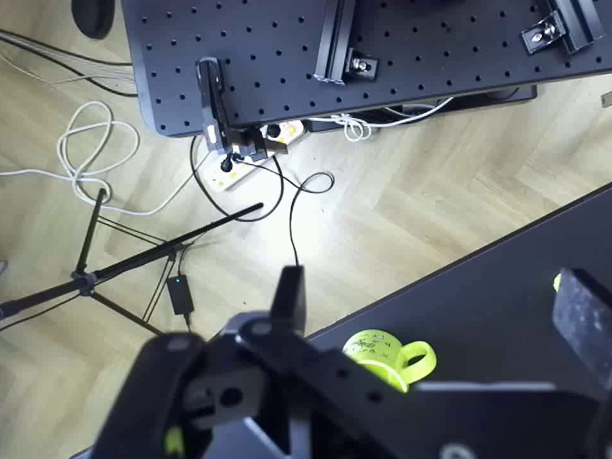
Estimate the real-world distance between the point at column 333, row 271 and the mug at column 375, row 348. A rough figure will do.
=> Somewhere around 0.9 meters.
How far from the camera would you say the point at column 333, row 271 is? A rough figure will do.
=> It's roughly 1.4 meters from the lens.
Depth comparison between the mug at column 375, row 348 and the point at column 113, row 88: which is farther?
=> The point at column 113, row 88 sits farther back.
